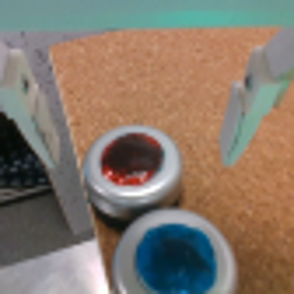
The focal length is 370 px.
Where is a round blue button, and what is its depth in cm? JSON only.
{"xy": [176, 257], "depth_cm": 19.1}
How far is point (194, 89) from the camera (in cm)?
33.7
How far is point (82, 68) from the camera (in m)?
0.366
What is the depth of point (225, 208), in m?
0.256
